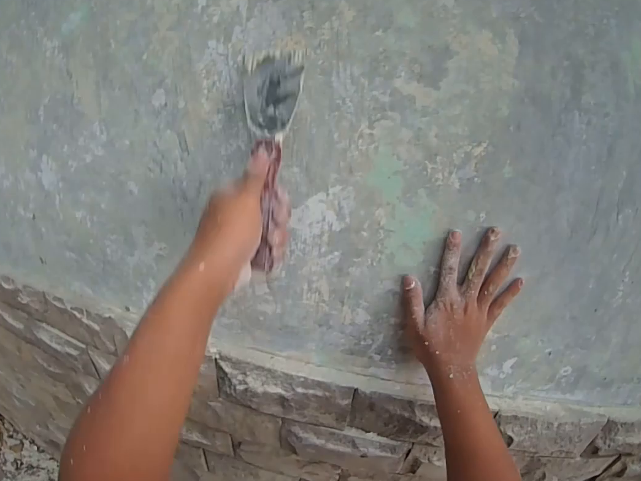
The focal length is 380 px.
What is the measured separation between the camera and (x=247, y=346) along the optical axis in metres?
0.502

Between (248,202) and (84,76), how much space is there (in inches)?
12.61

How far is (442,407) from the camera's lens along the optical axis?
35.1 centimetres

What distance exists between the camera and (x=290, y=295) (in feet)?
1.481

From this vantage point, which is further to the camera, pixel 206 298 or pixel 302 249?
pixel 302 249

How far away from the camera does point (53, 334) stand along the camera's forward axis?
1.990 ft

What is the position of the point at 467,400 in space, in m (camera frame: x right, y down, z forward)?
(0.154, 0.161, 0.341)

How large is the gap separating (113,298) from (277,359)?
0.292 metres

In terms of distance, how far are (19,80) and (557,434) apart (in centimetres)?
95.5

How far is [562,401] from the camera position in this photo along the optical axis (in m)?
0.422

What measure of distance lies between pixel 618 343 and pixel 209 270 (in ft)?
1.630

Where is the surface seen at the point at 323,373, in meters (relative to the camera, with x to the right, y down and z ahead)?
(0.007, 0.174, 0.477)

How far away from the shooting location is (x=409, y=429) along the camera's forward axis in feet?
1.532

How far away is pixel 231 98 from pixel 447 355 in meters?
0.347

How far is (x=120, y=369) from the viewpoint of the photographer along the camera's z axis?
0.226m

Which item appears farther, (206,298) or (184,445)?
(184,445)

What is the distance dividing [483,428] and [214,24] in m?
0.486

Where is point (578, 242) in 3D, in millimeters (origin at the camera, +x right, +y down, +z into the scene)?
(277, 0, 335)

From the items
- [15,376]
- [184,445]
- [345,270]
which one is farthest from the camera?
[15,376]

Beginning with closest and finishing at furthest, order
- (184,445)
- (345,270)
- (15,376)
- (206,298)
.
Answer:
(206,298) < (345,270) < (184,445) < (15,376)

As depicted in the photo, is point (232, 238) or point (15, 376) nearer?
point (232, 238)

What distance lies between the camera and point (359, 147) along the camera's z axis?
1.166 feet

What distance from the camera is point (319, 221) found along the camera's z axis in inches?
15.71
